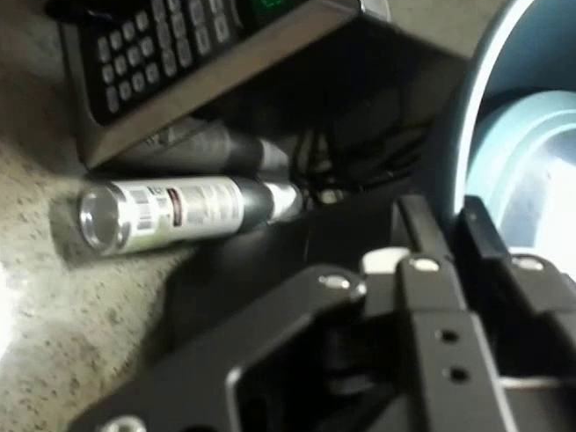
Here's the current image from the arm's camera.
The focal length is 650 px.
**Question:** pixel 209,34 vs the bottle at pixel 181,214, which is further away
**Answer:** bottle at pixel 181,214

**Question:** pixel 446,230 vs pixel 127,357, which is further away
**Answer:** pixel 127,357

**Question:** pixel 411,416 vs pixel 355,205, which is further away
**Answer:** pixel 355,205

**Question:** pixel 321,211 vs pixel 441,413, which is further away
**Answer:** pixel 321,211

